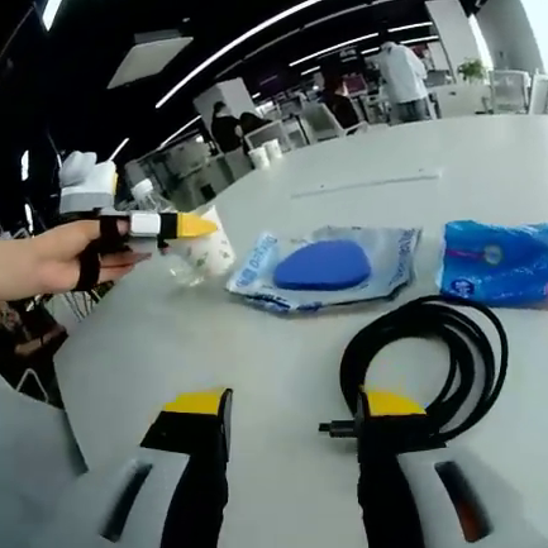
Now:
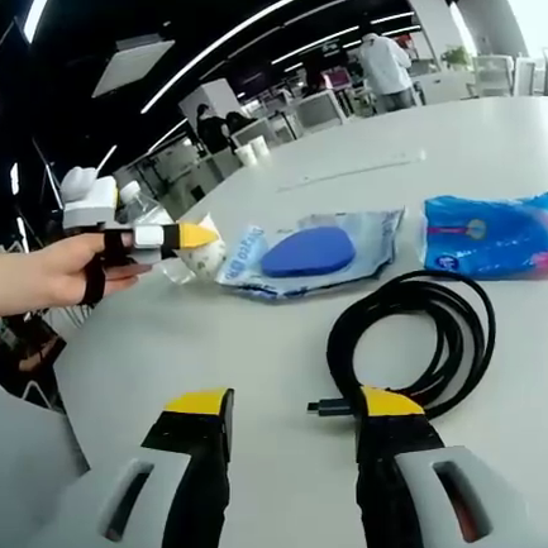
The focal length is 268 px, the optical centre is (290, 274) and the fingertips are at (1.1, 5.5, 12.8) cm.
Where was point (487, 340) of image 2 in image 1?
[499, 369]
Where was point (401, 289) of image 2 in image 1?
[417, 312]
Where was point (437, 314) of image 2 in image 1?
[451, 339]
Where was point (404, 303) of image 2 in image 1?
[419, 326]
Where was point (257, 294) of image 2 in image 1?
[269, 305]
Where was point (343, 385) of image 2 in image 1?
[353, 405]
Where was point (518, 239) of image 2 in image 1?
[533, 268]
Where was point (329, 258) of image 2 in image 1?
[344, 274]
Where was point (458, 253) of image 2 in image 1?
[474, 278]
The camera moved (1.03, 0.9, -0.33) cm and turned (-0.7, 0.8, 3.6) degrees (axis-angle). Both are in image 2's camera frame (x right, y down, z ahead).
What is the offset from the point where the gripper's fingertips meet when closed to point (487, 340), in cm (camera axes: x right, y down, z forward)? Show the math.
In image 1: (499, 369)
Lens distortion: too large to triangulate
Depth ≈ 13.1 cm
Right of the camera ≈ 12.3 cm
Down from the camera ≈ 4.2 cm
Offset = (right, down, depth) − fingertips = (12.3, 4.2, 13.1) − (1.1, 5.5, 12.8) = (11.2, -1.3, 0.3) cm
Is that point where the fingertips would close? no
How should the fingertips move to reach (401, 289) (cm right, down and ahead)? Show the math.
In image 1: (417, 312)
Lens distortion: too large to triangulate
Depth ≈ 18.9 cm
Right of the camera ≈ 8.4 cm
Down from the camera ≈ 1.1 cm
Offset = (right, down, depth) − fingertips = (8.4, 1.1, 18.9) − (1.1, 5.5, 12.8) = (7.3, -4.4, 6.1) cm
Is that point where the fingertips would close? no
